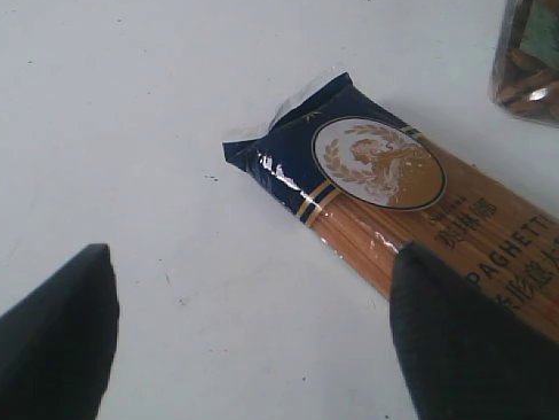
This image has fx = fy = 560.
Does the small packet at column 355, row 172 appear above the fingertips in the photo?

Yes.

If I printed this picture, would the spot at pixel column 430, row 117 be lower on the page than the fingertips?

No.

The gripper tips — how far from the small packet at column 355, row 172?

I'd put it at 0.168 m.

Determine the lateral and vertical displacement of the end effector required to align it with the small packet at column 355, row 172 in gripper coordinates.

Go 0.053 m to the right and 0.045 m down.

